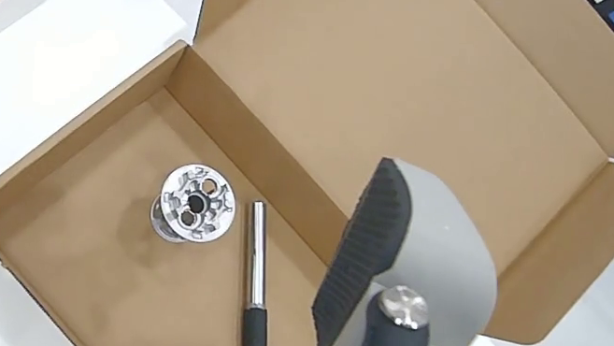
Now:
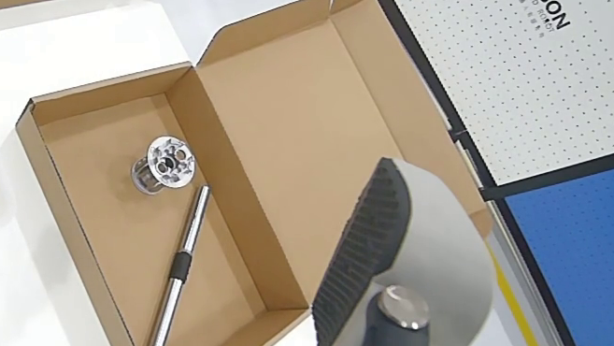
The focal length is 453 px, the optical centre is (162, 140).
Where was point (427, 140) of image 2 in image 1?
[566, 35]
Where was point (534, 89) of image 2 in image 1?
out of view
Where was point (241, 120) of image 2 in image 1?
[282, 101]
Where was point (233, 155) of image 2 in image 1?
[285, 157]
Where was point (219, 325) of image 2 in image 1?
out of view
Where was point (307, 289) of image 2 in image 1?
hidden
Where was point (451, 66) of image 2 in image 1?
out of view
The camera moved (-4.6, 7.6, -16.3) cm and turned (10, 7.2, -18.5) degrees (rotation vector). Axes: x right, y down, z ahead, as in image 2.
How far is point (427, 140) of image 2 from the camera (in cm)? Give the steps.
Same point in image 1: (566, 35)
Lens distortion: too large to triangulate
Estimated depth ≈ 53.6 cm
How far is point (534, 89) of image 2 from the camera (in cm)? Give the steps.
Same point in image 1: out of view, so can't triangulate
Estimated depth ≈ 159.6 cm
